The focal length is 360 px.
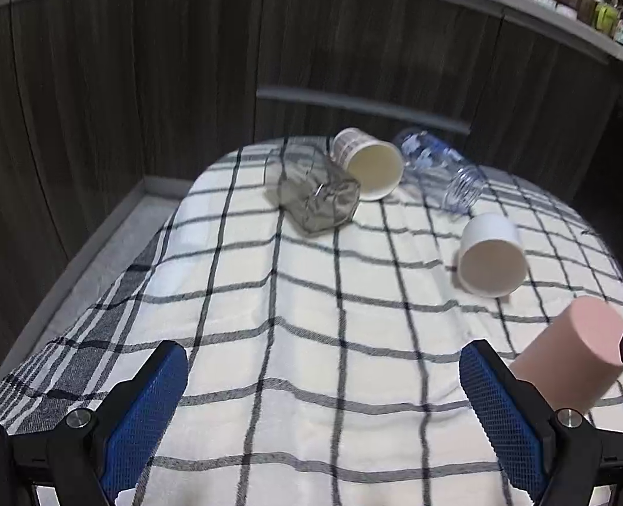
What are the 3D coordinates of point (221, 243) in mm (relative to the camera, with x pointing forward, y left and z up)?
(339, 86, 9)

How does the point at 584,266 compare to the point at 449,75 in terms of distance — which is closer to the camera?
the point at 584,266

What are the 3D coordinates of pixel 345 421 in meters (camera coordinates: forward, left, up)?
(0.221, -0.022, -0.112)

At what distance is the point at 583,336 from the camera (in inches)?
6.14

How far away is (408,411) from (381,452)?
0.125 feet

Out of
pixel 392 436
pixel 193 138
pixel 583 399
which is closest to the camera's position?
pixel 583 399

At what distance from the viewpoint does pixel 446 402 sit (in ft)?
0.772

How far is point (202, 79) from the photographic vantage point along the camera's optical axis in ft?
2.909

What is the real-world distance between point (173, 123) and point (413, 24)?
72.9cm

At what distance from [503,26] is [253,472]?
3.246 ft

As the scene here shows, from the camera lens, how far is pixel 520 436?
2.63 inches

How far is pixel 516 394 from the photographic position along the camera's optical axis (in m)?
0.077

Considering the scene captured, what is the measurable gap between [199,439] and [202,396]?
0.032m

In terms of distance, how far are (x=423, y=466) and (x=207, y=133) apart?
3.331ft

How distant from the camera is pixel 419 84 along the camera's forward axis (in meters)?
0.829

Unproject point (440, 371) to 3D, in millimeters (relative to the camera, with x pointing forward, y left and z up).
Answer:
(258, -99, -92)

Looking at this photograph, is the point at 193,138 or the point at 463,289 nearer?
the point at 463,289

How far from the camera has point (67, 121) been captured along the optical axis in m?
0.666

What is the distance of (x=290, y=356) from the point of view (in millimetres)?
254

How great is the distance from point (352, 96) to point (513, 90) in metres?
0.440

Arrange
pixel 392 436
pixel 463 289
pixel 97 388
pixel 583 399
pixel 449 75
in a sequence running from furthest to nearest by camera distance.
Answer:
pixel 449 75 → pixel 463 289 → pixel 392 436 → pixel 97 388 → pixel 583 399

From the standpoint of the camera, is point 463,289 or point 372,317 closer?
point 372,317

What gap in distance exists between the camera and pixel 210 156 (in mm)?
1048
